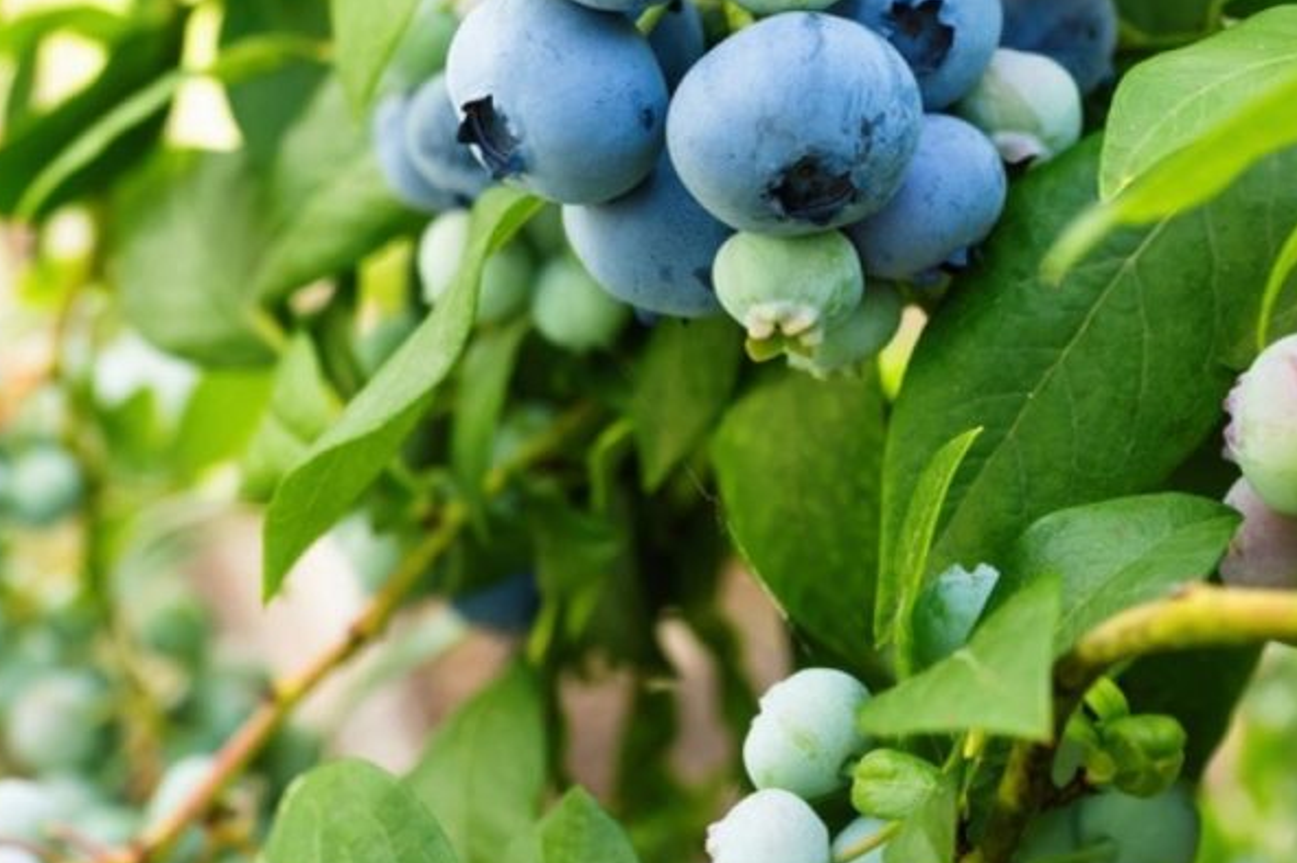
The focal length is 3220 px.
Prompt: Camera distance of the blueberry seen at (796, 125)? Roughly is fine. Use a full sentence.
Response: The blueberry seen at (796, 125) is at a depth of 196 mm.

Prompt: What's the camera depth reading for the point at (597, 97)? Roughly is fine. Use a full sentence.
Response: The camera sees the point at (597, 97) at a depth of 200 mm.

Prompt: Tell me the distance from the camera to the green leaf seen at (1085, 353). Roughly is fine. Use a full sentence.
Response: The range from the camera to the green leaf seen at (1085, 353) is 214 mm.

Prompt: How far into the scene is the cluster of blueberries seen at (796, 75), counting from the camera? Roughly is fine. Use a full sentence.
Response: The estimated depth of the cluster of blueberries seen at (796, 75) from the camera is 196 mm.

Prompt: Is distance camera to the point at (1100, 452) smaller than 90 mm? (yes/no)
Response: no

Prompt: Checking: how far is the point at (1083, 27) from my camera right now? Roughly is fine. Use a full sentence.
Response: From the look of it, the point at (1083, 27) is 233 mm from the camera.

